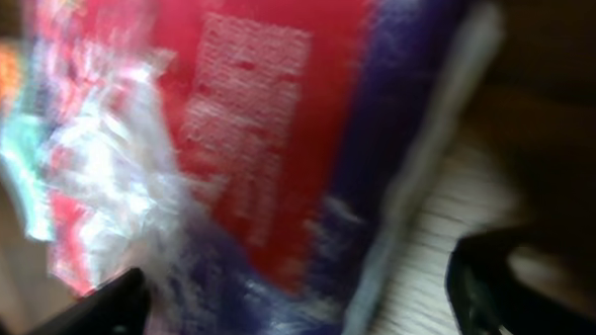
Input: Please tell me the depth of point column 515, row 150 as seen from the camera.
Output: ~0.083 m.
Input: Compared to point column 405, row 225, how much farther from the lens is point column 34, row 191?
Output: ~0.060 m.
Input: From where this photo was taken, how far away is point column 463, row 176?
Output: ~0.091 m.
